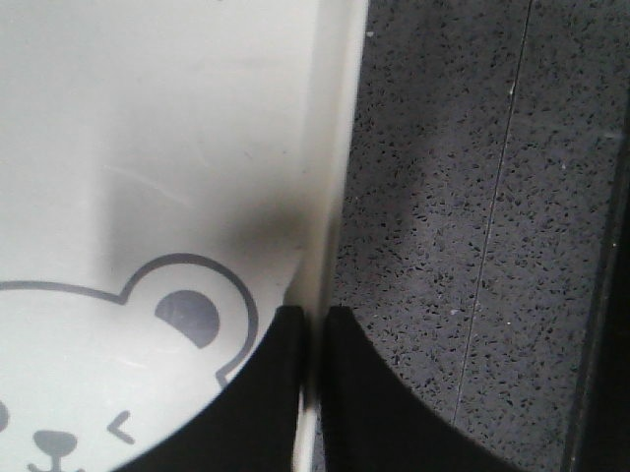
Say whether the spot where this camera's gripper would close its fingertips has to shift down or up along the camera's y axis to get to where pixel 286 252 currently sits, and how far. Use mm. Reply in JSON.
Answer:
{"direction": "up", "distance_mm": 21}

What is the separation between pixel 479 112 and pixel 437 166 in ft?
0.11

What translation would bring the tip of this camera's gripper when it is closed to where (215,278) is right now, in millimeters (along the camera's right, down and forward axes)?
(-28, -14, 15)

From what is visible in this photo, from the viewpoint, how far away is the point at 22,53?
0.401ft

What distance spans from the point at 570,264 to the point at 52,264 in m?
0.23

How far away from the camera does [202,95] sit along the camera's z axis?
0.13 meters

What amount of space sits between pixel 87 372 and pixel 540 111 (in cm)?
22.8

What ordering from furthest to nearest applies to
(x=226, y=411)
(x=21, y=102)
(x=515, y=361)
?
(x=515, y=361), (x=21, y=102), (x=226, y=411)

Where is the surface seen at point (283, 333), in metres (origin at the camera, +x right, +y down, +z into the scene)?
(-0.006, 0.023, 0.099)

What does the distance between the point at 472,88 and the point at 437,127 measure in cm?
2.6

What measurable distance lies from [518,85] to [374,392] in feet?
0.70

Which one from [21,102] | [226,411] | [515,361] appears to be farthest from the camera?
[515,361]

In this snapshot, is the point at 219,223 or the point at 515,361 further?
the point at 515,361

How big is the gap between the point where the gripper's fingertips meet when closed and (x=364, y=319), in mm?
133

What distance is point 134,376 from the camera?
0.14m

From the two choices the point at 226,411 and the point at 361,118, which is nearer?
the point at 226,411

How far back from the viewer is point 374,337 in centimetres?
24.9

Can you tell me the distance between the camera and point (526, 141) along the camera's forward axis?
246 mm

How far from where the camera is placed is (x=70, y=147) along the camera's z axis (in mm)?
127

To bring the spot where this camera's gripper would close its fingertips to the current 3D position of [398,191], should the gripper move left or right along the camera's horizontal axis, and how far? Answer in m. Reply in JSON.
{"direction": "right", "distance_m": 0.042}

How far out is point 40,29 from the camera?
0.398 ft

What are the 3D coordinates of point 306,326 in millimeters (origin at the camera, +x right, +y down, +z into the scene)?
(-2, 26, 117)

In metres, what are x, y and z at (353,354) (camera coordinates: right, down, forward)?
(0.007, 0.025, 0.092)

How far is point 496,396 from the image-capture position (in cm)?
24.4

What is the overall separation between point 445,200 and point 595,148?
7.6 centimetres

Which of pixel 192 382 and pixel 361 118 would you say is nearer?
pixel 192 382

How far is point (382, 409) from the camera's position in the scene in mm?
74
